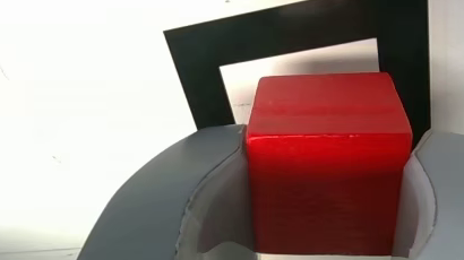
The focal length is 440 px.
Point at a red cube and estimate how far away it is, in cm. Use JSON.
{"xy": [327, 136], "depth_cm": 10.5}
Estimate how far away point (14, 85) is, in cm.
19.8
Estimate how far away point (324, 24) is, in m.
0.162
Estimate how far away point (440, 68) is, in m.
0.165
